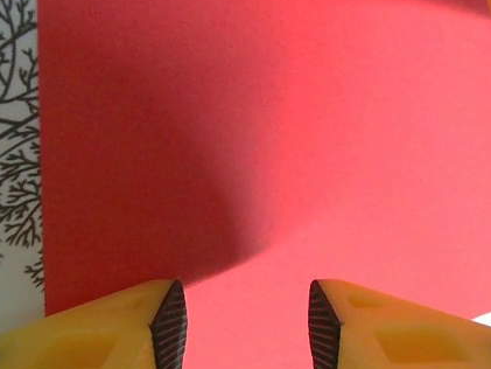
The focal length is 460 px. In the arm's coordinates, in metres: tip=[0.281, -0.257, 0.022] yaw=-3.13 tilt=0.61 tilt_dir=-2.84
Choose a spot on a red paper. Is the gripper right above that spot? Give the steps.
Red paper: pixel (304, 85)
Spot straight below the gripper: (223, 279)
Error right in the picture ≈ 0.019 m
Error up in the picture ≈ 0.042 m
Picture right, in the arm's axes = (cos(yaw), sin(yaw)) = (cos(-3.13), sin(-3.13)) = (-1.000, -0.012)
Picture up, in the arm's axes = (-sin(yaw), cos(yaw)) = (0.012, -1.000)
Move = error right · picture right + error up · picture up = 0.019 · (-1.000, -0.012) + 0.042 · (0.012, -1.000) = (-0.018, -0.042) m
Target = tip + move = (0.281, -0.257) + (-0.018, -0.042) = (0.263, -0.299) m
Distance to move = √((-0.018)² + (-0.042)²) = 0.046 m
Lined up (within 0.02 m)? 0.046 ≥ 0.02, so no
